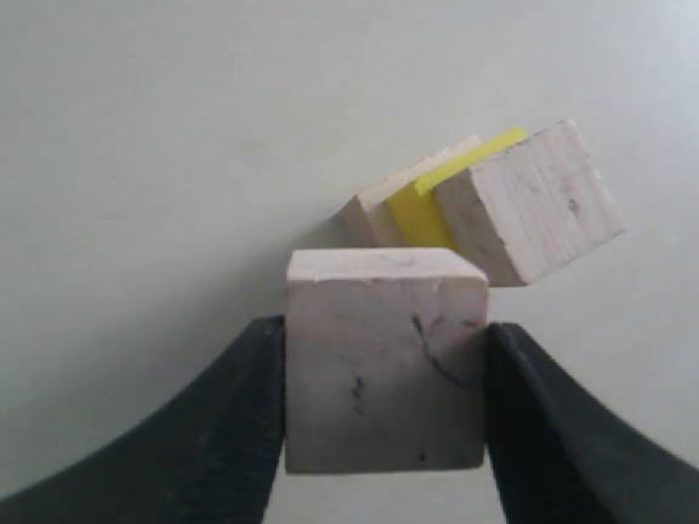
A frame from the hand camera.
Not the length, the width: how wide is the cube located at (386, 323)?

around 1.5 inches

